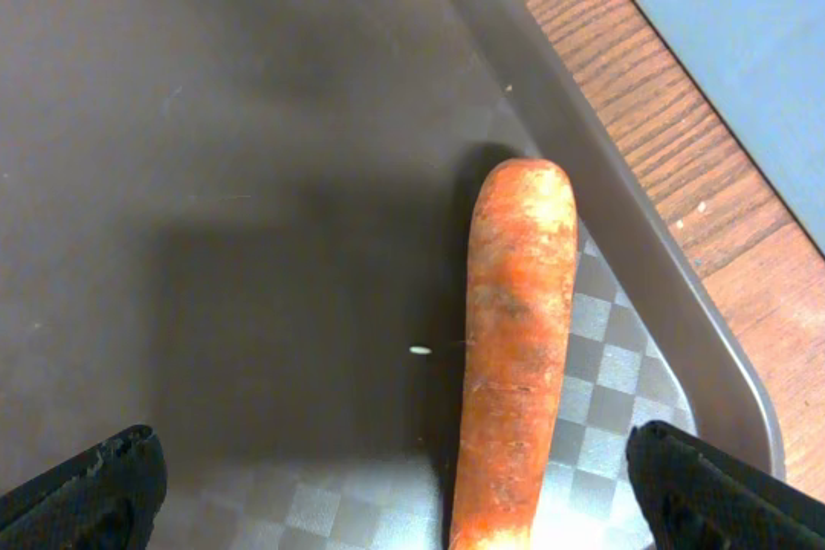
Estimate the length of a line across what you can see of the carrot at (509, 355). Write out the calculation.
Actual size: about 2.4 cm
Edge pixels: (466, 352), (564, 359)
Apparent size = sqrt((564 - 466)^2 + (359 - 352)^2) = 98 px
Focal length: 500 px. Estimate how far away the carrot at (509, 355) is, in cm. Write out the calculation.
Distance from the camera = focal length * actual size / apparent size = 500 * 2.4 / 98 = 12.2 cm
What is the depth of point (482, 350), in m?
0.124
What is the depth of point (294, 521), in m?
0.139
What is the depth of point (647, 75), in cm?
16.4
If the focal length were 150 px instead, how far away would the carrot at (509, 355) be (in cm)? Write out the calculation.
Distance from the camera = focal length * actual size / apparent size = 150 * 2.4 / 98 = 3.7 cm
